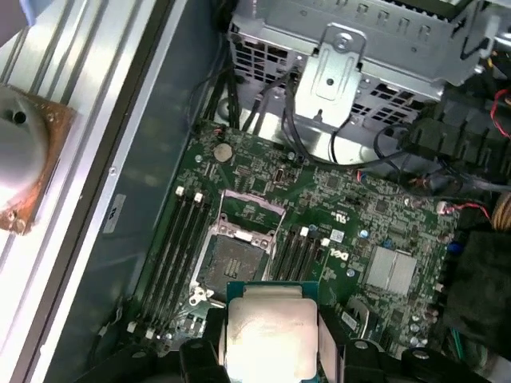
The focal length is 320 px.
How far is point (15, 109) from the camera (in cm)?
33.8
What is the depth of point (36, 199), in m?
0.355
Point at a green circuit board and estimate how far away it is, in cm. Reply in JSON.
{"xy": [354, 219], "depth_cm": 34.1}
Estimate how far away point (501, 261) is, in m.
0.263
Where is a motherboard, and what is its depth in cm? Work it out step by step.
Pixel: (252, 213)
Edges: (158, 225), (436, 319)
Span in the image = √((436 − 158)² + (319 − 225)²) = 293 px
Actual span ≈ 30.9 cm
Depth = focal length × actual span / span in the image = 320 × 30.9 / 293 = 33.7 cm
